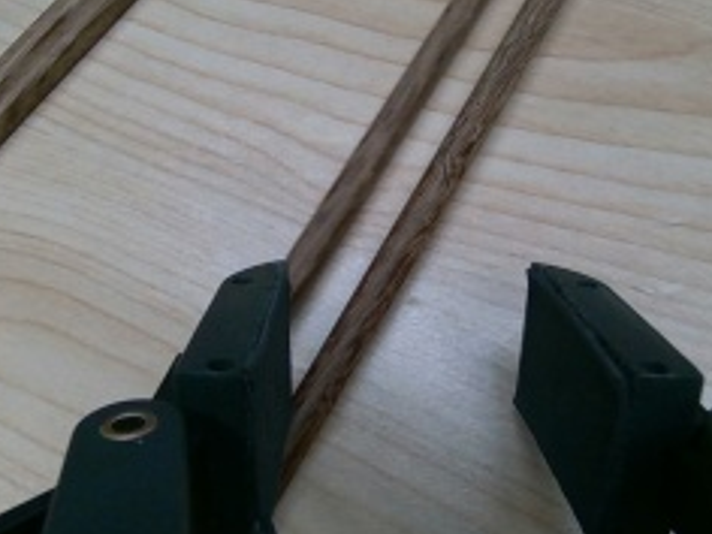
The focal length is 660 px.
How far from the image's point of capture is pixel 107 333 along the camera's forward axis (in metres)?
0.119

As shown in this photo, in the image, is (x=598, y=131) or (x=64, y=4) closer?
(x=598, y=131)

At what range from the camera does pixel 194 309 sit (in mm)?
121

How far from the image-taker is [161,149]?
5.55 inches

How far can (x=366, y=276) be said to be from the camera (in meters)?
0.122

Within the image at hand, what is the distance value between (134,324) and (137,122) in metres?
0.050

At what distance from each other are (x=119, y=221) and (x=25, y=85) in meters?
0.044

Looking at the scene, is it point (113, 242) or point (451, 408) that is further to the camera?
point (113, 242)

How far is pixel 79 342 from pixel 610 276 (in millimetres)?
98

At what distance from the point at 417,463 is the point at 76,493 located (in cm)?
6.0

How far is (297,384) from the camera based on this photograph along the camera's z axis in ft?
0.369

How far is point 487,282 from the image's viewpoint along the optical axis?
0.121 m

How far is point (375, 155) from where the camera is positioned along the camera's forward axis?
136 millimetres

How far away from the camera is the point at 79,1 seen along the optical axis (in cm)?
16.0

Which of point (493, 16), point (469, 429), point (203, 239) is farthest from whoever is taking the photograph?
point (493, 16)

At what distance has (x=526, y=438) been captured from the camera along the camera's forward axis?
0.106 metres

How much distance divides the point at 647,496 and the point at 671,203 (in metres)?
0.074

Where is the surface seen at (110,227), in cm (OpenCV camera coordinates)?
(-4.9, -0.8, 13.1)

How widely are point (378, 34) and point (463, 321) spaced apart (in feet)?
0.249

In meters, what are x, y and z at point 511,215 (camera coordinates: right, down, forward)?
(0.030, -0.010, 0.128)

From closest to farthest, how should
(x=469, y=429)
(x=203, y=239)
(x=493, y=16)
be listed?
(x=469, y=429) → (x=203, y=239) → (x=493, y=16)

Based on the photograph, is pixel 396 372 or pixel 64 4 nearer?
pixel 396 372

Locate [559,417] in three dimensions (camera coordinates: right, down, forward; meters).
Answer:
(0.025, 0.019, 0.081)
